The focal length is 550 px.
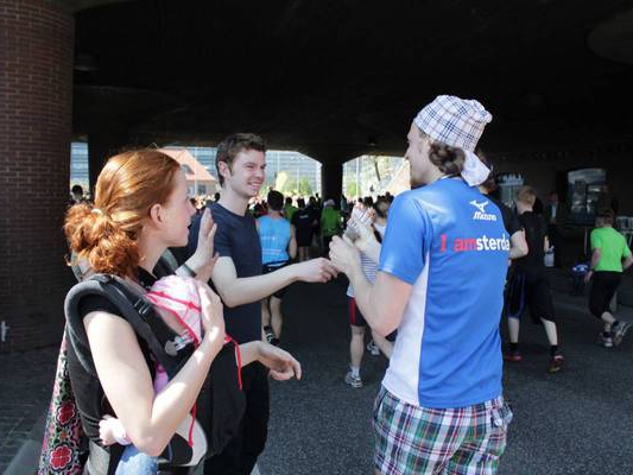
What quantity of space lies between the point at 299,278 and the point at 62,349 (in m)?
1.15

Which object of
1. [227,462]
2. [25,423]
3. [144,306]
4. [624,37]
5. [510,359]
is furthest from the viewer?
[624,37]

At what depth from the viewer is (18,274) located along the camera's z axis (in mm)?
7038

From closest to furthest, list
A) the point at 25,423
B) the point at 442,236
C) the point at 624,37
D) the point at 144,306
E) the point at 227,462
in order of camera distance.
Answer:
the point at 144,306 < the point at 442,236 < the point at 227,462 < the point at 25,423 < the point at 624,37

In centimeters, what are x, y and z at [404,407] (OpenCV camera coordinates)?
(33, 64, 205)

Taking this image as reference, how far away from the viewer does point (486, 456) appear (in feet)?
6.87

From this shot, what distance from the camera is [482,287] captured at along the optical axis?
6.69 ft

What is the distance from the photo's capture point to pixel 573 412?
4910mm

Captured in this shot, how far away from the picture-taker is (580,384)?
5.69 meters

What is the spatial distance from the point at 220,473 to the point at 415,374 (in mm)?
1133

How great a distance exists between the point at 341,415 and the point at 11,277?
15.4 ft

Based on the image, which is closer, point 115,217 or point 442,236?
point 115,217

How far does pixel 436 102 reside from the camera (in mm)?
2088

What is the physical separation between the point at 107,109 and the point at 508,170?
72.0 feet

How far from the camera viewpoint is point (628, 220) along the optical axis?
17.0 metres

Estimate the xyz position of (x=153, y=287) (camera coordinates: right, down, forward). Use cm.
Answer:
(-45, 14, 154)

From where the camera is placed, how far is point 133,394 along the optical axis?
134cm

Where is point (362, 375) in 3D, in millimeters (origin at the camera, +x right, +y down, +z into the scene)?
(504, 1504, 5983)

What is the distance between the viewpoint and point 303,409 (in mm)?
5060

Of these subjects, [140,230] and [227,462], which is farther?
[227,462]

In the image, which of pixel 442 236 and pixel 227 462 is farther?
pixel 227 462

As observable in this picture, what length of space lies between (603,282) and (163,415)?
7.16 meters

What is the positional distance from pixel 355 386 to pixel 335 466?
1694 millimetres
